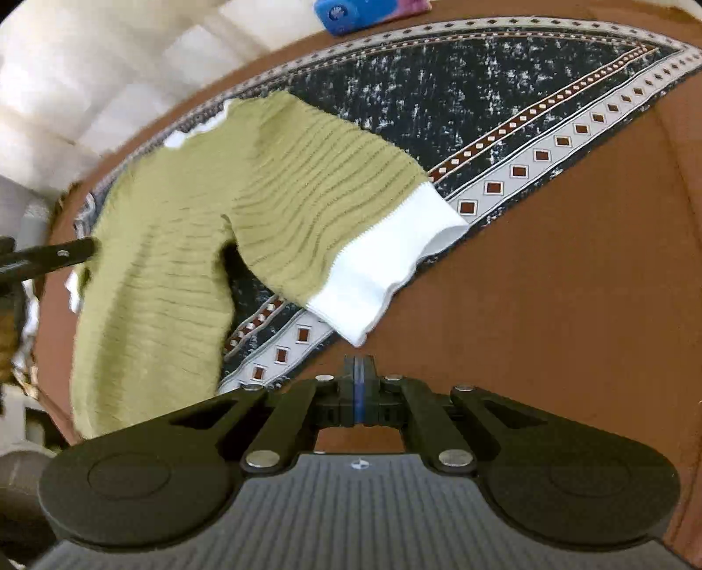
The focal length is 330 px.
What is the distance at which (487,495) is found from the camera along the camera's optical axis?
4.5 cm

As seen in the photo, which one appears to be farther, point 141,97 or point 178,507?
point 141,97

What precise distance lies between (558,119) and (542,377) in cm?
18.1

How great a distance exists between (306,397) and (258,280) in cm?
17.1

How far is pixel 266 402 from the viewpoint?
86 millimetres

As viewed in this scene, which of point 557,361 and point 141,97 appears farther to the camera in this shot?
point 141,97

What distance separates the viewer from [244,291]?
245mm

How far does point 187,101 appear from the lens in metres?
0.47

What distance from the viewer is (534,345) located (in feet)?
0.52

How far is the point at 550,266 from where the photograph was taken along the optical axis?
0.544ft

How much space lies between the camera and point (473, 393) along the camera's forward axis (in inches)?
3.41

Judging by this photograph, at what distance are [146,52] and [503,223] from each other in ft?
2.02

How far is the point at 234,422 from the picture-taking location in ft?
0.23

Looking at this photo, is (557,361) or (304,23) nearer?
(557,361)

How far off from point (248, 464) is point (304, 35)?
50.0cm

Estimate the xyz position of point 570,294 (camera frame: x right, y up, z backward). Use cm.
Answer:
(11.7, -0.2, -15.7)

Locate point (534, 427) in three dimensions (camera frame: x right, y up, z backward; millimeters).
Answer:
(39, -31, -62)
